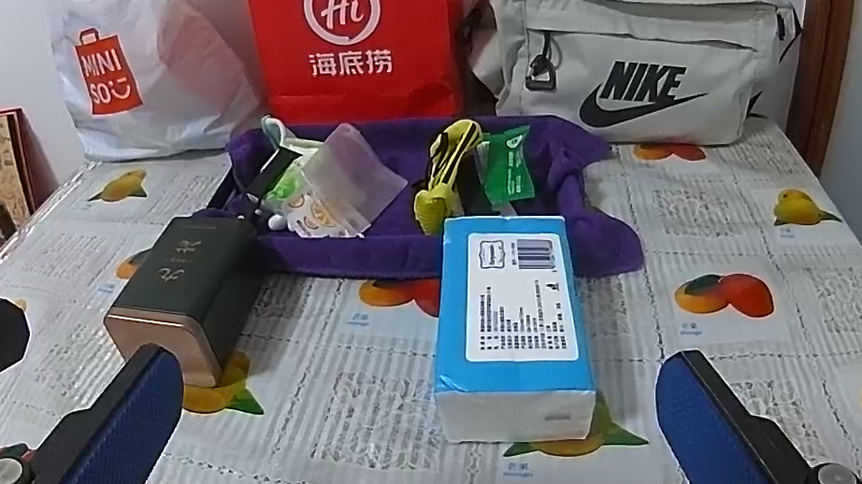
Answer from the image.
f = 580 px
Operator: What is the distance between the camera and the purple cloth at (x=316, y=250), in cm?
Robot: 44.9 centimeters
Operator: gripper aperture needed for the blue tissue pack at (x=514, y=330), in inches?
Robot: 3.4 inches
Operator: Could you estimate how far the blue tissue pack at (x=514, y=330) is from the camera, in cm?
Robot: 32.5 centimeters
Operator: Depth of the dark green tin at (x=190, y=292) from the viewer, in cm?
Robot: 36.6 centimeters
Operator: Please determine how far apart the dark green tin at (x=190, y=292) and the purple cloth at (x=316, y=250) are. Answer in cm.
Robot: 11.3 centimeters
